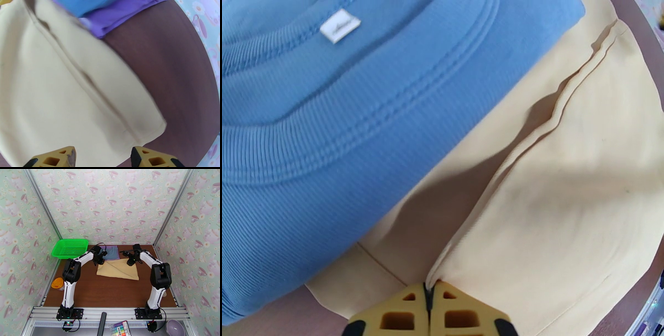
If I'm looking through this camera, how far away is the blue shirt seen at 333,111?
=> It's about 6.4 centimetres away.
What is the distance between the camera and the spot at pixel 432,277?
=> About 9.3 centimetres from the camera.
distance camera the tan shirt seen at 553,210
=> Maybe 10.4 centimetres.
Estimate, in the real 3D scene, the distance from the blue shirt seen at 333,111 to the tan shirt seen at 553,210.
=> Somewhere around 10.6 centimetres.
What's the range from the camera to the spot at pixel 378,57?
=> Close to 6.4 centimetres.
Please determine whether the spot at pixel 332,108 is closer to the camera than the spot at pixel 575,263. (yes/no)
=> Yes.
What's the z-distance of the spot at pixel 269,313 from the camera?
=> Depth: 9.7 centimetres.
